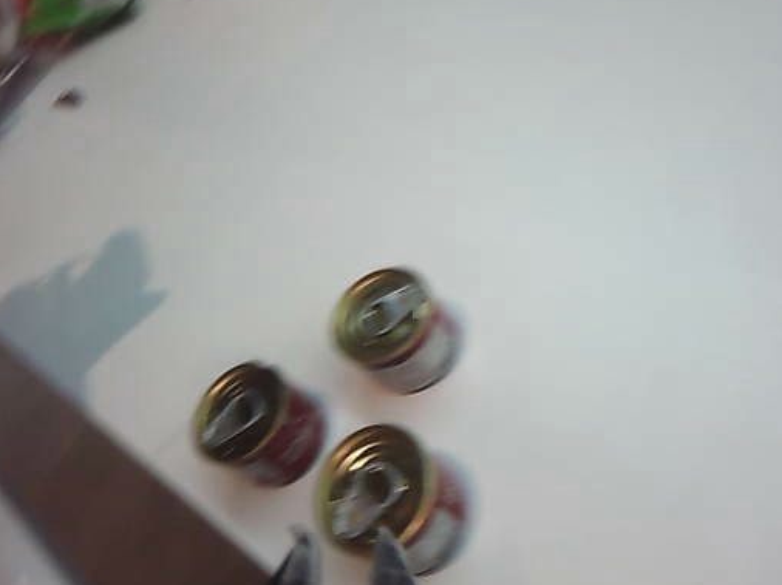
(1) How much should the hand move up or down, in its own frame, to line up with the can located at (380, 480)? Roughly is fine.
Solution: down: 14cm
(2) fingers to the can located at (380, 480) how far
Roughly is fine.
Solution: 20cm
